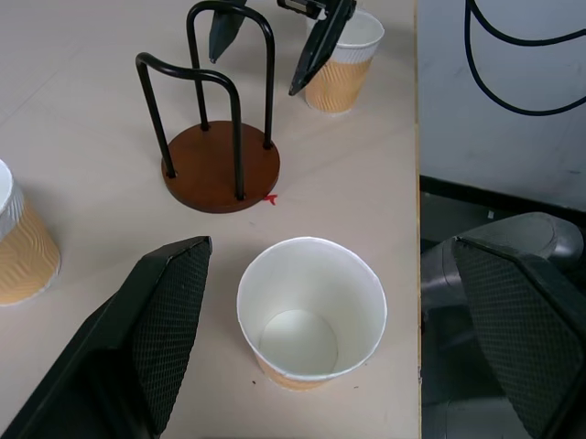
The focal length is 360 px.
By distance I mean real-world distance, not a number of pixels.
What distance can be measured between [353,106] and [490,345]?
0.347 meters

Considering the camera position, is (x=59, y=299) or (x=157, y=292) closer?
(x=157, y=292)

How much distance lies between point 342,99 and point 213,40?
6.07 inches

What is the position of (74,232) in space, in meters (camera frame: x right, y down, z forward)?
(-0.172, 0.009, 0.282)

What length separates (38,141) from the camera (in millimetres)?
331

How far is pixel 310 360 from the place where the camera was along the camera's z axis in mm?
240

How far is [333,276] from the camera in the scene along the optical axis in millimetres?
216

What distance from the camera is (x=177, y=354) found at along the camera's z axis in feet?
0.254

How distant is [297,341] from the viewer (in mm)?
246

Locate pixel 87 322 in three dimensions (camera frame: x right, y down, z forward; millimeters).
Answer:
(-37, 18, 64)

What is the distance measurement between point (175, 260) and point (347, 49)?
0.302 meters

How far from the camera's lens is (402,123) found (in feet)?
1.260

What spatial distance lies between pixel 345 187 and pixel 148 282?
0.900 feet

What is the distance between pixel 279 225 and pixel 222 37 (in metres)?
0.150

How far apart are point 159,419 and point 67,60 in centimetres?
45.5

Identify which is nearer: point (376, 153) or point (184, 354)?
point (184, 354)

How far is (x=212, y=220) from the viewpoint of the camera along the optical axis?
0.980 ft

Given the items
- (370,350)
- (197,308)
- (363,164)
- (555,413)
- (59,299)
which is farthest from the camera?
(363,164)

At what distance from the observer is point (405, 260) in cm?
29.4

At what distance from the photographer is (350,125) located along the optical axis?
0.376 metres

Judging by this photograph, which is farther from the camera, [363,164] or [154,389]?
[363,164]

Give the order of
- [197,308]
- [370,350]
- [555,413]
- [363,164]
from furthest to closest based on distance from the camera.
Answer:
1. [363,164]
2. [370,350]
3. [197,308]
4. [555,413]

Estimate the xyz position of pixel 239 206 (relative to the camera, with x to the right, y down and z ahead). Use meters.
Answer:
(-0.044, -0.012, 0.302)
